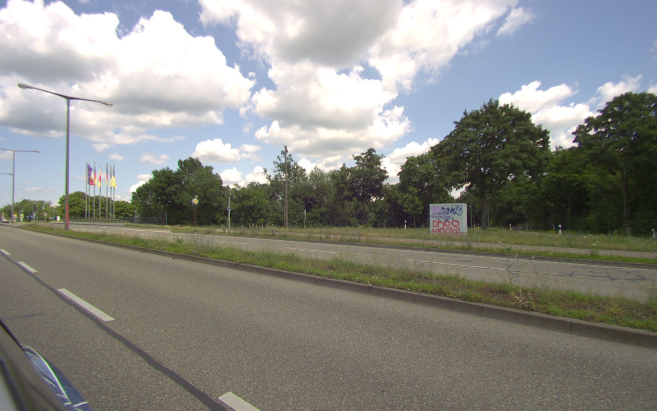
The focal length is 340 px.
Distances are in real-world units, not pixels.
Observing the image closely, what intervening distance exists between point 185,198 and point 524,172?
1597 inches

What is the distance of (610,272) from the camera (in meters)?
9.11

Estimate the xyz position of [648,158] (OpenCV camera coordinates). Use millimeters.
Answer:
(28286, -3870, 29729)

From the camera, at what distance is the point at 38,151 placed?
4949cm

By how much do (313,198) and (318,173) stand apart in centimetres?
434

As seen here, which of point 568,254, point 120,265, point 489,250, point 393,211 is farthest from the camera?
point 393,211

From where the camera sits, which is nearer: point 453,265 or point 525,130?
point 453,265

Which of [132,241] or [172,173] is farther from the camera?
[172,173]

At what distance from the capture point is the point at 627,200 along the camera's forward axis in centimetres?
3395

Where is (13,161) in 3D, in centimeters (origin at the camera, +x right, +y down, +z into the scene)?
(-4329, -575, 4767)

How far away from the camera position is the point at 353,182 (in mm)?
41068

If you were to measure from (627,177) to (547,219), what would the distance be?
2547cm

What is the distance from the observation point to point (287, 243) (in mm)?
18475

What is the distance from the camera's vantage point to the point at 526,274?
8.41m

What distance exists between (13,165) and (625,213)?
7622 centimetres

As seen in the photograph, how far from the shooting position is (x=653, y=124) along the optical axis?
3021 cm

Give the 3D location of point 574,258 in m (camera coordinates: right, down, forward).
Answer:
(8.36, 1.77, 11.40)

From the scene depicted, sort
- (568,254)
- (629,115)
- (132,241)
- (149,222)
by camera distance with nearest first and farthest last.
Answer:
1. (568,254)
2. (132,241)
3. (629,115)
4. (149,222)

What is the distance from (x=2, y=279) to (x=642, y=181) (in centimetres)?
4560

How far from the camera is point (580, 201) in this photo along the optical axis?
4828cm

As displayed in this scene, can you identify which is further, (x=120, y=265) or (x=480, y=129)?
(x=480, y=129)

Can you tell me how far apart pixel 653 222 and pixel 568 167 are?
14867 mm

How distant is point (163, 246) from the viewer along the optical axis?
12.7 m
